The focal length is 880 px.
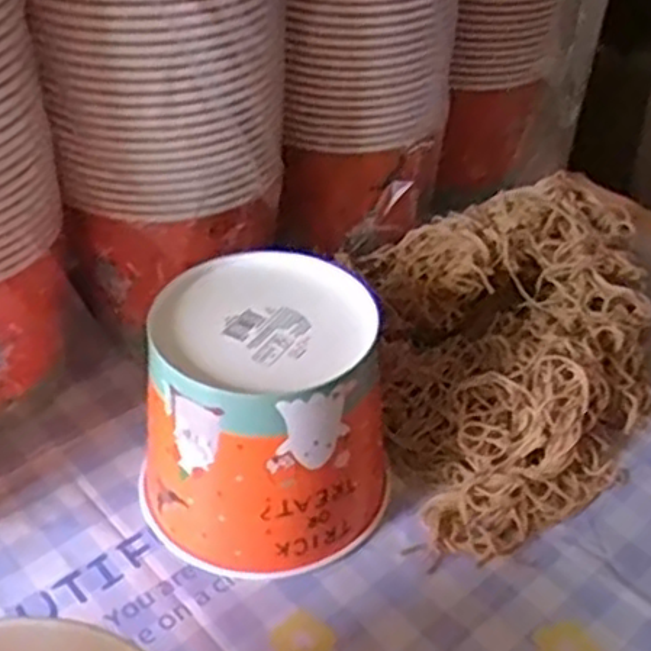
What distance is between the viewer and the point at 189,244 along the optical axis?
1.951 feet

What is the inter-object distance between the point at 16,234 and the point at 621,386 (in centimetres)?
41.5

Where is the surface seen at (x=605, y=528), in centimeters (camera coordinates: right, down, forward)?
(18.2, 13.2, 56.7)

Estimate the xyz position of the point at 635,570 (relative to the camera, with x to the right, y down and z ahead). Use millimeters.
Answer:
(193, 153, 544)

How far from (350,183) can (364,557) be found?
0.306m

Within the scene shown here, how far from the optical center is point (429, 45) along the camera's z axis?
61.9 centimetres

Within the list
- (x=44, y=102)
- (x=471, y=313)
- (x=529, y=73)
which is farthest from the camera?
(x=529, y=73)

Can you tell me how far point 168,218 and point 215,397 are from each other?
0.164 meters

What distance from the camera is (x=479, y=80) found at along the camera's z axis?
0.804 metres

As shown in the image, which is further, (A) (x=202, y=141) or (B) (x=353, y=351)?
(A) (x=202, y=141)

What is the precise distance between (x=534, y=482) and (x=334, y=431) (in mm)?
163

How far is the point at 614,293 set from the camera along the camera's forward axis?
67.3cm

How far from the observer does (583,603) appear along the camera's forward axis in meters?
0.521

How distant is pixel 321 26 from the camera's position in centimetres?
60.3

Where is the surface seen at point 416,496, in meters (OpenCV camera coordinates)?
(0.060, 0.113, 0.577)

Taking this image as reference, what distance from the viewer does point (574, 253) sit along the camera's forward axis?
70.6cm

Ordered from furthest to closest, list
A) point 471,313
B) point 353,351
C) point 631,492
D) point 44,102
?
point 471,313
point 631,492
point 44,102
point 353,351

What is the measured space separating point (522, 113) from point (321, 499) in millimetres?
451

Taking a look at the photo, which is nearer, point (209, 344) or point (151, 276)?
point (209, 344)

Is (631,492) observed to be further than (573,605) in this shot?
Yes

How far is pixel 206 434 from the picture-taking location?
47.8 centimetres

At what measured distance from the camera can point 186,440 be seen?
1.602ft

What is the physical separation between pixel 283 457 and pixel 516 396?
18.8 cm
